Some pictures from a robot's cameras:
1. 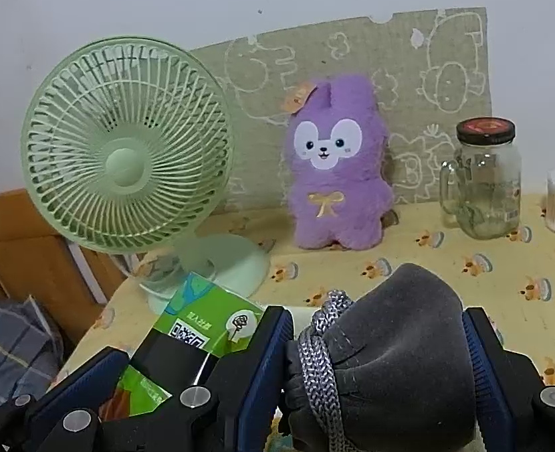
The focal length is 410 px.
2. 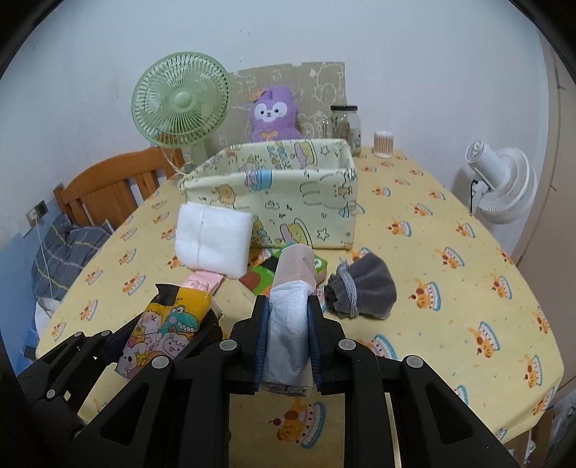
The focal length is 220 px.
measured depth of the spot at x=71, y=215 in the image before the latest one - 37.7 cm
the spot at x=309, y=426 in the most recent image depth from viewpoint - 11.7 cm
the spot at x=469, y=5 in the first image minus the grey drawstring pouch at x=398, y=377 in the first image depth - 34.6 cm
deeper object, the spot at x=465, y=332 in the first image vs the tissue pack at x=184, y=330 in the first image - the tissue pack at x=184, y=330 in the first image
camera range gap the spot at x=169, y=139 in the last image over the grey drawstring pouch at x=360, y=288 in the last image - 21.1 cm
